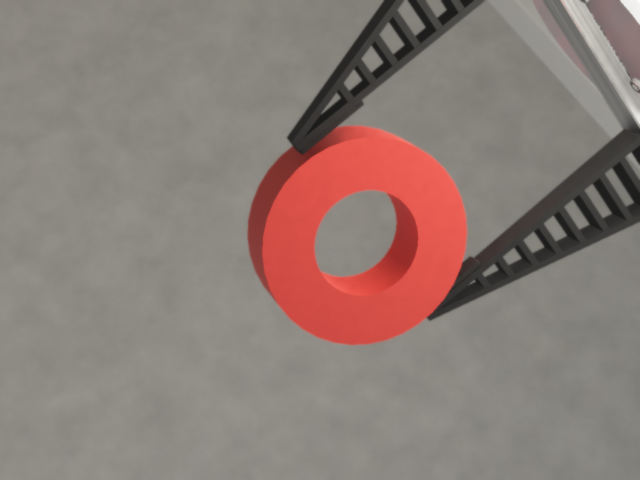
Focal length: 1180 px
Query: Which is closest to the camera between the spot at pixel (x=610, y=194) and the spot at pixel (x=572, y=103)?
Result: The spot at pixel (x=610, y=194)
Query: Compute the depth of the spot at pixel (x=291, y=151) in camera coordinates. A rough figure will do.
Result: Approx. 0.3m
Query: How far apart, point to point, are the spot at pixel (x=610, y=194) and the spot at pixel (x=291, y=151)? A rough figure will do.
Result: Approx. 0.1m
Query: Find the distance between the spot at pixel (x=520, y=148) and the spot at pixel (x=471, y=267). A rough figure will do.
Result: Approx. 1.5m
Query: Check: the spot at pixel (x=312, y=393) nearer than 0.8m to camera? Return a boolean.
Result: False
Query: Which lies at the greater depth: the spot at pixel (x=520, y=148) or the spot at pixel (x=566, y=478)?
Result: The spot at pixel (x=520, y=148)
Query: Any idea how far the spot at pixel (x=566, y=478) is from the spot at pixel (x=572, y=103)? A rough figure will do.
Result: Approx. 0.6m
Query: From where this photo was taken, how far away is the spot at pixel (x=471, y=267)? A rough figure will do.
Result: Approx. 0.4m
